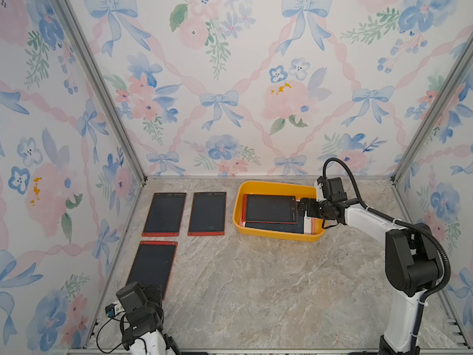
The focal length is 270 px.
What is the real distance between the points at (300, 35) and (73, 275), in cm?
100.3
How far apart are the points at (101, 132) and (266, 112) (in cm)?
60.6
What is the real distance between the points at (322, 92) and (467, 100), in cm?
46.3
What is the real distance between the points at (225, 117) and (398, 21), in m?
0.628
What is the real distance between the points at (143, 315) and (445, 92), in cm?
117.4
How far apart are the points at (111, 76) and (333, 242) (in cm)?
98.5
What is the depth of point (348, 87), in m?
0.943
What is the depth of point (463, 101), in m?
0.880
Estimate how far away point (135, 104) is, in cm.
98.4
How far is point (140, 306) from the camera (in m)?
0.653
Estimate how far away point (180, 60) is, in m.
0.870
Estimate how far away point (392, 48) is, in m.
0.847
